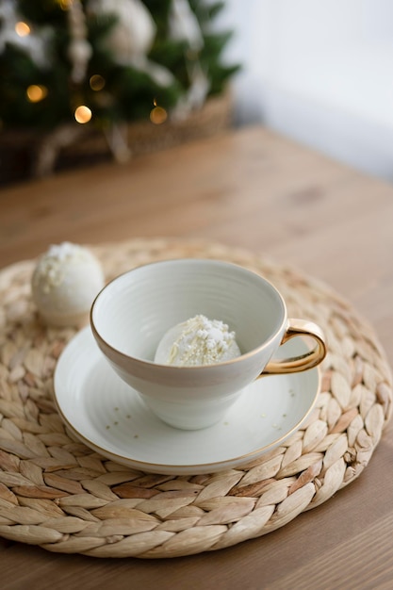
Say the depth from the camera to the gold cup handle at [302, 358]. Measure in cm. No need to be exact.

54 cm

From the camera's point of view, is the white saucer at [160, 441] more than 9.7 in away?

Yes

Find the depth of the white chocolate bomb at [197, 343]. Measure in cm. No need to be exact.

53 cm

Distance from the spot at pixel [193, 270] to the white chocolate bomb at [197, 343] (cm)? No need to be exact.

7 cm

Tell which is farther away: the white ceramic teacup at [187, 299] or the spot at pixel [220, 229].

The spot at pixel [220, 229]

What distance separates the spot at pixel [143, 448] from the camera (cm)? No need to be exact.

53 cm

